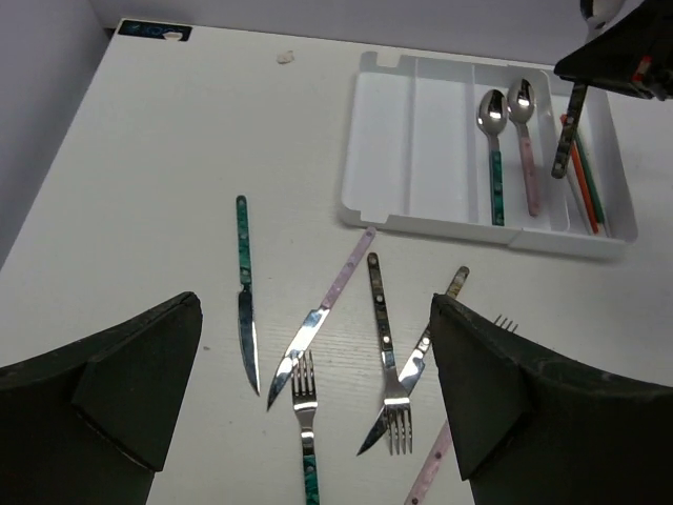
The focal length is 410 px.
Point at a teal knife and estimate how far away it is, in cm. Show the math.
Position in the image: (246, 290)
Opposite edges: (238, 196), (251, 386)
Span in pixels = √((251 - 238)² + (386 - 196)²) = 190 px
Physical span ≈ 22.4 cm
Depth = focal length · physical span / span in pixels = 410 · 22.4 / 190 = 48.3 cm
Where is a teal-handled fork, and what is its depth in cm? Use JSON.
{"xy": [304, 426], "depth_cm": 40.3}
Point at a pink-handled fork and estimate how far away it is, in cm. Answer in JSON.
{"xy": [436, 468], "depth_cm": 39.2}
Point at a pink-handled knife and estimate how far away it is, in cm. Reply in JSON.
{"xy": [343, 278], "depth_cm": 46.8}
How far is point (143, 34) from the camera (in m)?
0.627
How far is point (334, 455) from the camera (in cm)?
39.6
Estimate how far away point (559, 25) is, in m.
0.576
